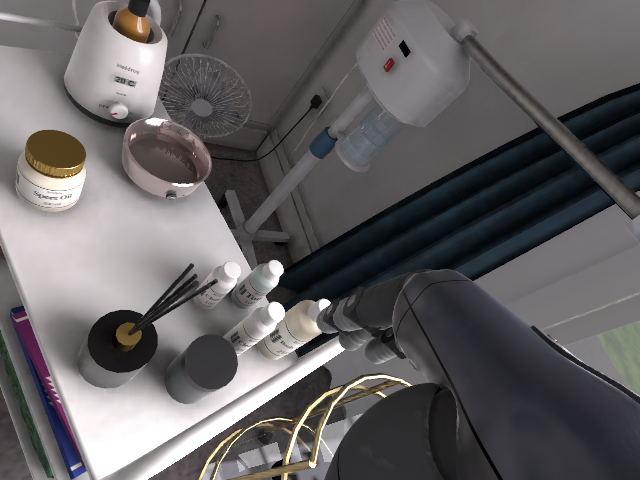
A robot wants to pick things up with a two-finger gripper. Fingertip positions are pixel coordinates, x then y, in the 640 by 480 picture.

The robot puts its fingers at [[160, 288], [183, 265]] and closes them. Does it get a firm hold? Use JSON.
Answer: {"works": true}

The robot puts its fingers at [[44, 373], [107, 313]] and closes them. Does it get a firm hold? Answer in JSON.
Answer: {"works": false, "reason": "finger_hits_object"}

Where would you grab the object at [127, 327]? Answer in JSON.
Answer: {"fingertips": [[154, 296], [193, 272]]}

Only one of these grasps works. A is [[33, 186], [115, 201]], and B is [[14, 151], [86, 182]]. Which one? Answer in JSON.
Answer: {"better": "B", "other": "slips"}

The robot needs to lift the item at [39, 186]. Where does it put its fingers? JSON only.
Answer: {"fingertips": [[9, 156], [93, 176]]}

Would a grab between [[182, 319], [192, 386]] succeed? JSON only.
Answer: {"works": false, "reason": "finger_hits_object"}

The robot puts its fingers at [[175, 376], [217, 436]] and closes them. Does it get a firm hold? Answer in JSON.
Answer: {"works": false, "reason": "finger_hits_object"}

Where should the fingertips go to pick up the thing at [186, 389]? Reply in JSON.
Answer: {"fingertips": [[193, 334], [209, 406]]}

